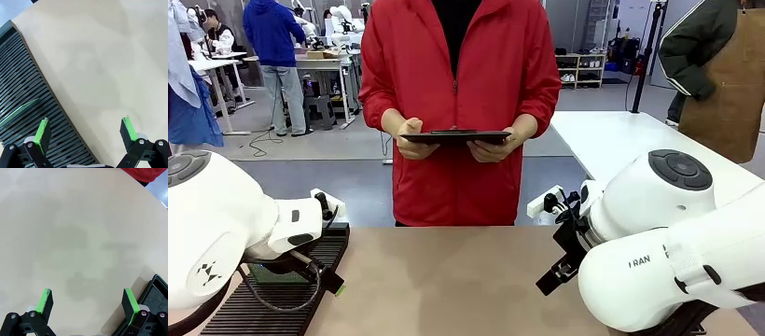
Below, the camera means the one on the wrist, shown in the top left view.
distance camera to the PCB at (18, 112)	234 mm.
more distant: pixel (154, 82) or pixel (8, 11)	Pixel (8, 11).
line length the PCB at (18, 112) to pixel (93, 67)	181 mm.
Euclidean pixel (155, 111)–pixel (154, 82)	60 mm.
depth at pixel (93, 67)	254 mm.
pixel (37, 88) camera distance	241 mm.
